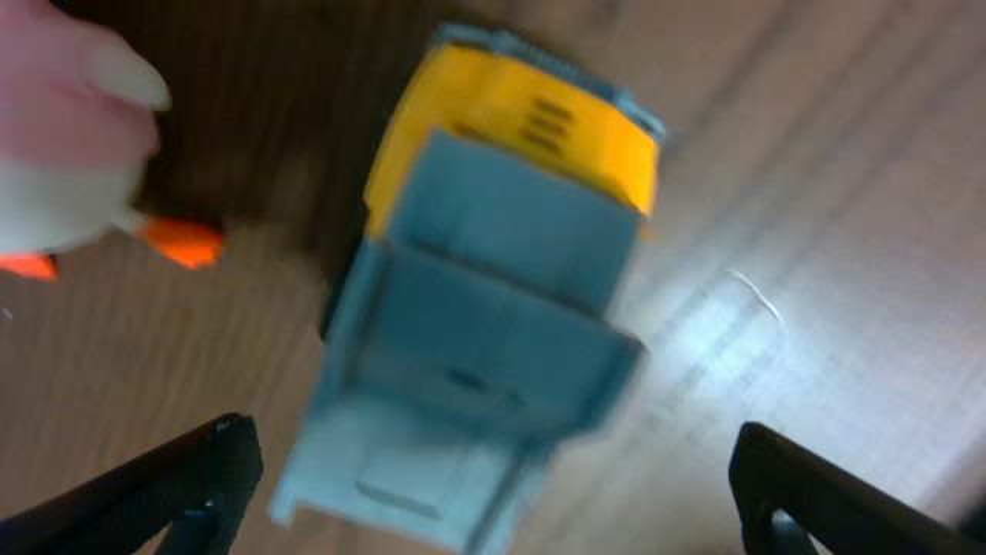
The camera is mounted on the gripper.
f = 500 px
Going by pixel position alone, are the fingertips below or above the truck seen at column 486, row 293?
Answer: The fingertips appear below the truck seen at column 486, row 293 in the 2D image.
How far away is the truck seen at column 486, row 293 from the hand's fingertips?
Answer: The truck seen at column 486, row 293 is 3.6cm away.
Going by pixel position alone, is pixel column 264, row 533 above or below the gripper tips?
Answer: Pixel column 264, row 533 appears below the gripper tips in the photo.
